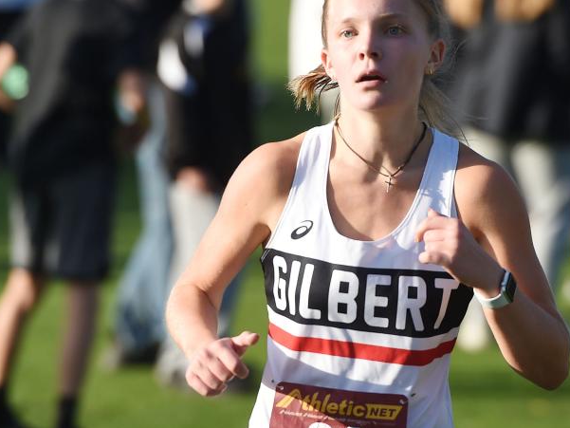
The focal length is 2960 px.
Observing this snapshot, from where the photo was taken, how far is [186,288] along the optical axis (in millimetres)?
6793

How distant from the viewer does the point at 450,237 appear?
5.87m

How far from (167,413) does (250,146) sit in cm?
132

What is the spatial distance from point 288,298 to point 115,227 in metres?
14.9

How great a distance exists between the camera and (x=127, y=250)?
20109 millimetres

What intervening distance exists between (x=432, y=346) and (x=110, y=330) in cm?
1007

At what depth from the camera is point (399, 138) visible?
22.0ft

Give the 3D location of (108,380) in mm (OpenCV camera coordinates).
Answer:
(-893, 841, 15006)

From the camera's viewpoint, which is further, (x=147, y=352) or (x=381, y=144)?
(x=147, y=352)

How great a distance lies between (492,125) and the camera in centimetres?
1539

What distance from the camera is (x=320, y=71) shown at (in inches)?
279

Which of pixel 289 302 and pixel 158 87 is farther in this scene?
pixel 158 87

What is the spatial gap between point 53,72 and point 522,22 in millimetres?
3525

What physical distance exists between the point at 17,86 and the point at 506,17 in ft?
11.1

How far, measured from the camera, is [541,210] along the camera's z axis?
15.5 m

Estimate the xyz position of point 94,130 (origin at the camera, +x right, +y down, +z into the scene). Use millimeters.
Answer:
(-812, -356, 12620)

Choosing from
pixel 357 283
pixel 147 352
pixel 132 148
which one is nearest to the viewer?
pixel 357 283

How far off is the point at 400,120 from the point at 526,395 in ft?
26.5

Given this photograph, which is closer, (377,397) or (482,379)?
(377,397)

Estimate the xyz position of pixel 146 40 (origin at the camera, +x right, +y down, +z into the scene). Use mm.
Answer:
(-635, -797, 13593)

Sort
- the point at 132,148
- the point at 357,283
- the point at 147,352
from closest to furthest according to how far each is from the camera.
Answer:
the point at 357,283 → the point at 132,148 → the point at 147,352

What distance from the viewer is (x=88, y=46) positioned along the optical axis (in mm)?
12627

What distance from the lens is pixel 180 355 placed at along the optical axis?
47.4ft
